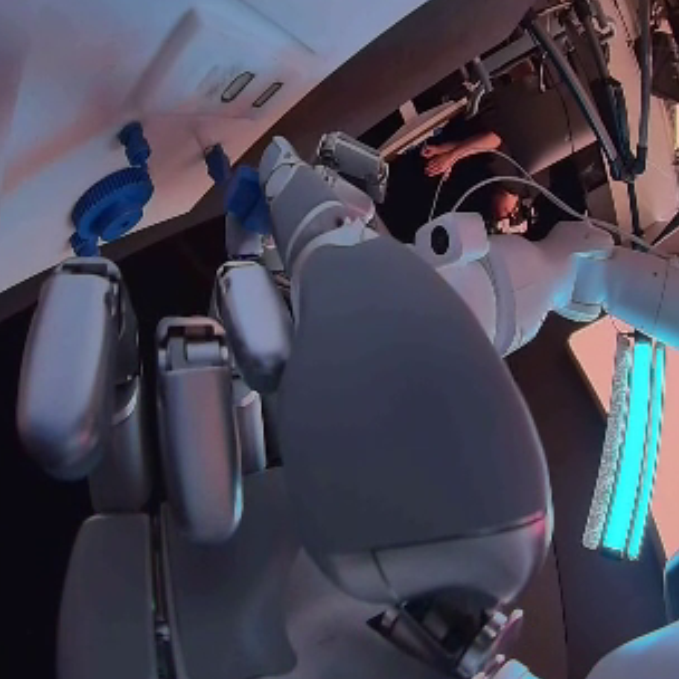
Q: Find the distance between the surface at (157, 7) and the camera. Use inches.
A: 2.7 in
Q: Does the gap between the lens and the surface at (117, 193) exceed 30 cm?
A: nope
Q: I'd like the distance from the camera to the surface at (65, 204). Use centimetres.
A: 12.9 cm
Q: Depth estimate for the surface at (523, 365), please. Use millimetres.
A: 2111 mm
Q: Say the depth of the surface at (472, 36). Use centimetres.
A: 32.8 cm
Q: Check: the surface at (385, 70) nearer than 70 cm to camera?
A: yep
